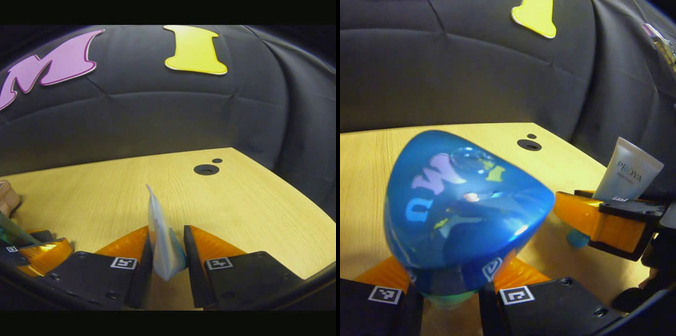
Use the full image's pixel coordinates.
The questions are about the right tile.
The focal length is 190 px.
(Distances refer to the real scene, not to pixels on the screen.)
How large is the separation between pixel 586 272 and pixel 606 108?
62.4 centimetres

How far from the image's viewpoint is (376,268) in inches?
2.98

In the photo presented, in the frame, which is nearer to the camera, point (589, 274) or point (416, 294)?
point (416, 294)

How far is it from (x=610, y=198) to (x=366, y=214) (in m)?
0.251

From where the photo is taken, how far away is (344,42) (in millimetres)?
144

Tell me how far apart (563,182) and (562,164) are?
0.207ft

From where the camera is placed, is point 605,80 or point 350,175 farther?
point 605,80

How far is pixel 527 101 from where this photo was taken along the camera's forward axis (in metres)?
0.479

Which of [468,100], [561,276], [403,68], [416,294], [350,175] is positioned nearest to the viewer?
[416,294]

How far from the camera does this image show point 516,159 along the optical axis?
340mm

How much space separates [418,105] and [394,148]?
0.380 feet

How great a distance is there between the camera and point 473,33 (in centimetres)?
26.7

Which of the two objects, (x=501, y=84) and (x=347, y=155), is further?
(x=501, y=84)

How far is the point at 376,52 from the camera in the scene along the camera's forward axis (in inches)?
7.76

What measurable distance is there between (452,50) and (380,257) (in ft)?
1.240

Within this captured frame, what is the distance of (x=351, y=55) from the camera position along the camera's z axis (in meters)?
0.172

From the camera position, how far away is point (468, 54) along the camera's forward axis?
0.297 metres

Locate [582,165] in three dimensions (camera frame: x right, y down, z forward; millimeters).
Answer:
(162, -2, 380)

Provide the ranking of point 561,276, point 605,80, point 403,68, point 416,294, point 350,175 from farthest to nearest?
point 605,80
point 403,68
point 350,175
point 561,276
point 416,294

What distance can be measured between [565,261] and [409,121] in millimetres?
397

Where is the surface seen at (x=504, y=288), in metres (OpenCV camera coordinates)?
(0.004, 0.070, 0.079)

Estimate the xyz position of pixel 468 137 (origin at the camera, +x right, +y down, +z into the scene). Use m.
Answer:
(-0.081, -0.072, 0.378)

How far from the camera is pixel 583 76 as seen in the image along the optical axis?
521mm
